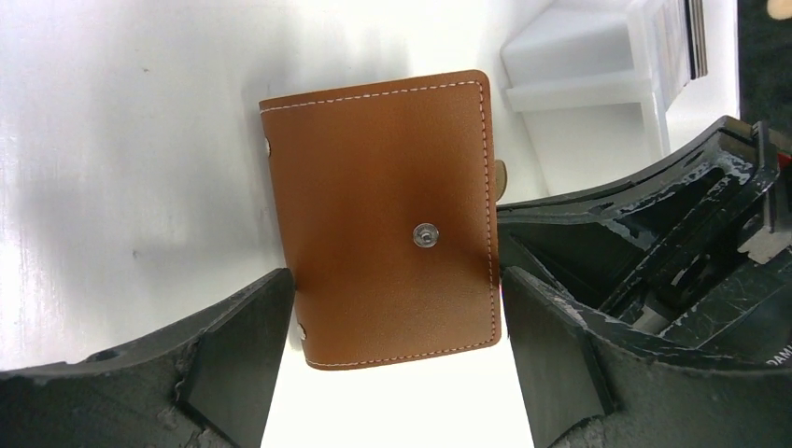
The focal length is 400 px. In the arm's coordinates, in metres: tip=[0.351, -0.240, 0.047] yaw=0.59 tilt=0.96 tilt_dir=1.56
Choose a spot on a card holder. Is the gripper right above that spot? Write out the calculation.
Card holder: at (383, 215)
Going straight down, the gripper lands at: (397, 275)
Error right in the image: about -0.007 m
Error up in the image: about 0.022 m
Image right, in the arm's axes = (cos(yaw), sin(yaw)) = (cos(0.59), sin(0.59)) = (0.831, 0.556)
Image up, in the arm's axes = (-sin(yaw), cos(yaw)) = (-0.556, 0.831)
Move = error right * image right + error up * image up = -0.007 * (0.831, 0.556) + 0.022 * (-0.556, 0.831) = (-0.018, 0.014) m
Target = tip + move = (0.351, -0.240) + (-0.018, 0.014) = (0.333, -0.226) m
Distance to move = sqrt((-0.018)^2 + 0.014^2) = 0.023 m
Lined up (within 0.02 m)? 0.023 >= 0.02, so no
